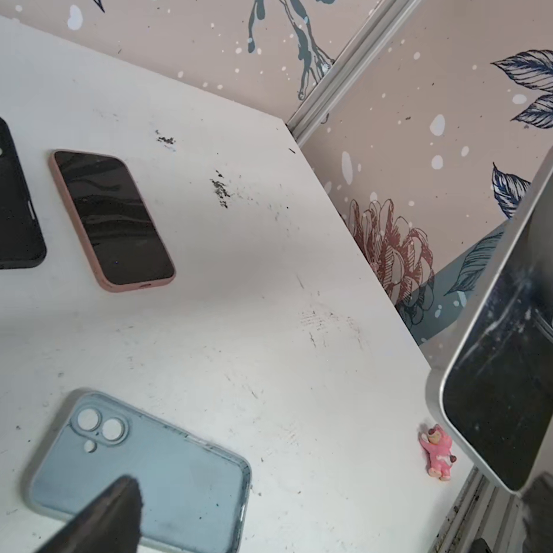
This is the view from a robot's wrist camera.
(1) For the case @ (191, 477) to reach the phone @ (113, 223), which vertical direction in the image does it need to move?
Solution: Up
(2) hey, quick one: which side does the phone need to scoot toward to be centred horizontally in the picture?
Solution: Right
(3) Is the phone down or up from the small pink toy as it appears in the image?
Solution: Up
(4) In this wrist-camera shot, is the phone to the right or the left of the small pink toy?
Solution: Left
